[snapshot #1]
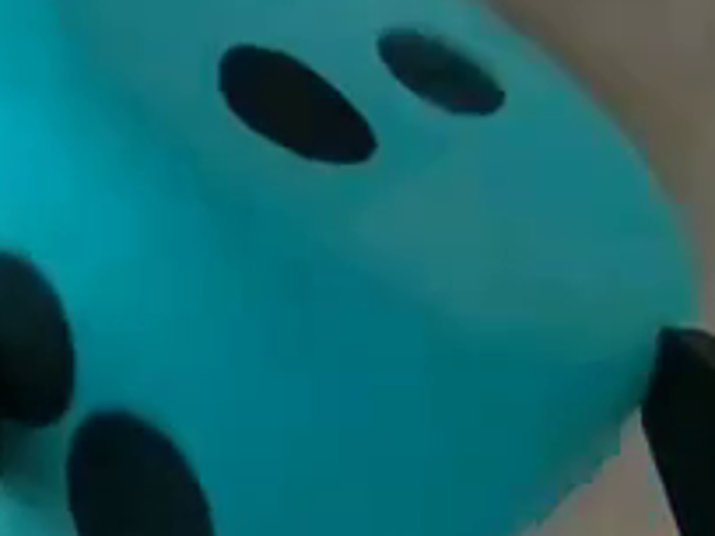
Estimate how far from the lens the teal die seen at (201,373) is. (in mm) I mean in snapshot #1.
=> about 87 mm
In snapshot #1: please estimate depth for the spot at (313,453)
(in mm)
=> about 87 mm
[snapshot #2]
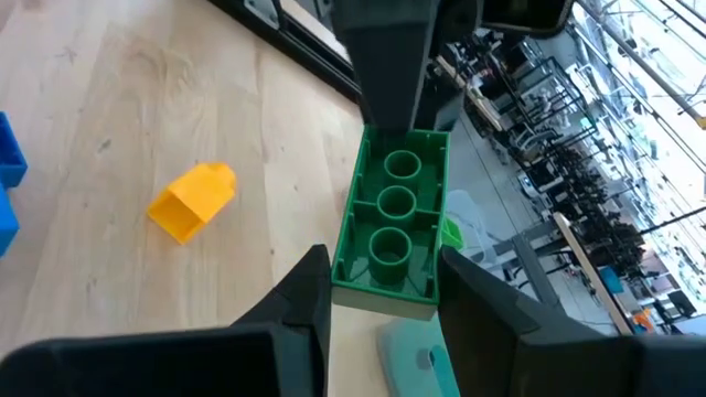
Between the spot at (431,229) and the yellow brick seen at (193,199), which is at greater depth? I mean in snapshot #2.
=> the yellow brick seen at (193,199)
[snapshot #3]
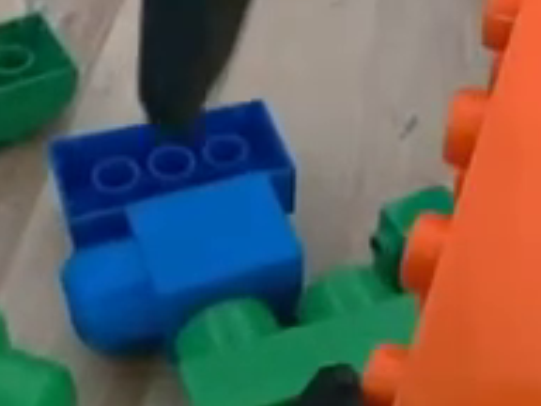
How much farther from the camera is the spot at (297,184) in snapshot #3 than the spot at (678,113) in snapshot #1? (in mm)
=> 111 mm
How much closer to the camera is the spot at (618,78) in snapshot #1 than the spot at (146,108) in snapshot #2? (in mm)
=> 107 mm
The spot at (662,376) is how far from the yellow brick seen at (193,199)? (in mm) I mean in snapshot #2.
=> about 222 mm
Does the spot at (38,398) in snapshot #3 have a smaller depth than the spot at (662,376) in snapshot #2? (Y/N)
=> N
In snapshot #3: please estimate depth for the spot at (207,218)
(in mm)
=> about 237 mm
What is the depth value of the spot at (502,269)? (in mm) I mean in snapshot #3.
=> about 93 mm
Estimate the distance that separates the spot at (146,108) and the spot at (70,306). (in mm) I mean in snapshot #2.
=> about 150 mm
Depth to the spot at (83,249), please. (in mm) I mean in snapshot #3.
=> about 237 mm
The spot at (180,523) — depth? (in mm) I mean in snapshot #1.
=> about 90 mm
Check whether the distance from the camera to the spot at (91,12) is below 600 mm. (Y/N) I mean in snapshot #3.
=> Y
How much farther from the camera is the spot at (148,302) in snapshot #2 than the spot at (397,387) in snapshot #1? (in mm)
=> 109 mm
